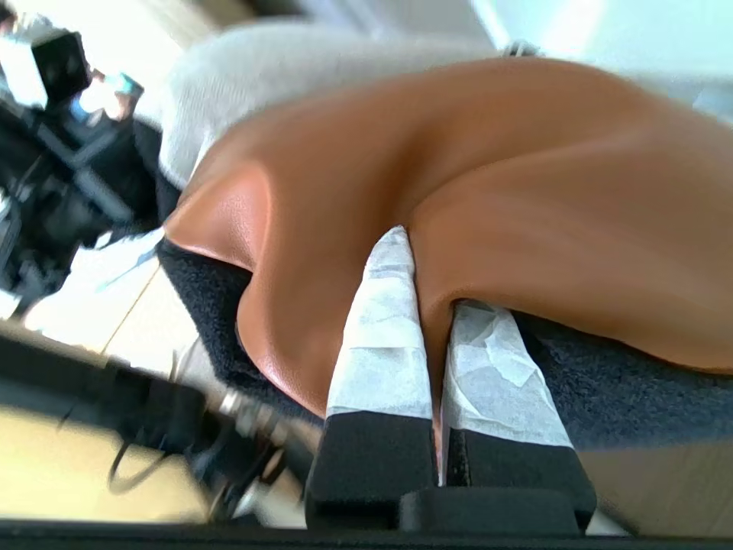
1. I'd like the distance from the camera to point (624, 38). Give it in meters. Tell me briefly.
Relative to the camera, point (624, 38) sits at a depth of 0.59 meters.
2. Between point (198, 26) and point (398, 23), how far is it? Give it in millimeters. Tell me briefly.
Measured in 3D, the distance from point (398, 23) to point (198, 26) is 236 millimeters.
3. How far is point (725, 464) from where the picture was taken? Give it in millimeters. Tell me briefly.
Relative to the camera, point (725, 464) sits at a depth of 771 millimeters.
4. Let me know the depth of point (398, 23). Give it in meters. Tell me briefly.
Seen from the camera, point (398, 23) lies at a depth of 0.57 meters.
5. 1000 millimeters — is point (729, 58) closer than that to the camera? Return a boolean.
true
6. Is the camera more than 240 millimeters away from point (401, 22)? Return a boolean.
true
